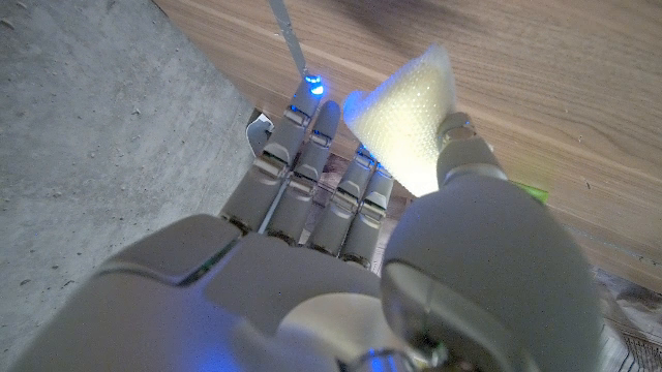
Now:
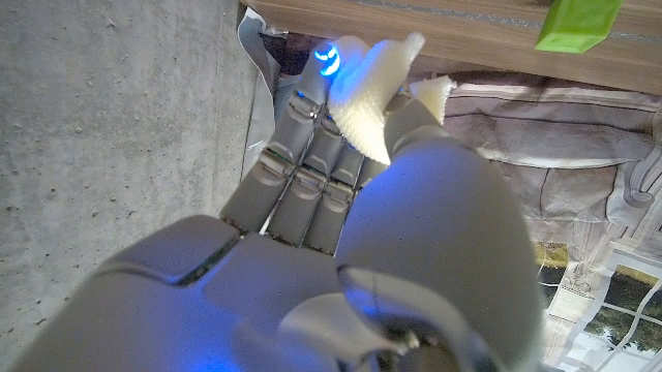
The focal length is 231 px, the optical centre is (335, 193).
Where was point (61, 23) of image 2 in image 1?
[92, 107]
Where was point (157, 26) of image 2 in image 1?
[178, 117]
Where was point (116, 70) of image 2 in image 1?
[123, 146]
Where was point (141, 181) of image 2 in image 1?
[97, 248]
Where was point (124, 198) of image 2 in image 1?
[69, 266]
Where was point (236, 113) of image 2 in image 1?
[223, 191]
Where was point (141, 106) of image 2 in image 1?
[132, 178]
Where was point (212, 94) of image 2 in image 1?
[206, 173]
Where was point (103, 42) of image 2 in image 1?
[123, 124]
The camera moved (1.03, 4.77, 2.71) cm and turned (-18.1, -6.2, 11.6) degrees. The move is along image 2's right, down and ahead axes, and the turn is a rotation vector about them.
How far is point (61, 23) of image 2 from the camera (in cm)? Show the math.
In image 1: (92, 107)
Lens distortion: small, but non-square pixels can throw off triangulation
Depth ≈ 26.8 cm
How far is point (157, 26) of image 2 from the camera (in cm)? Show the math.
In image 1: (178, 117)
Lens distortion: small, but non-square pixels can throw off triangulation
Depth ≈ 37.6 cm
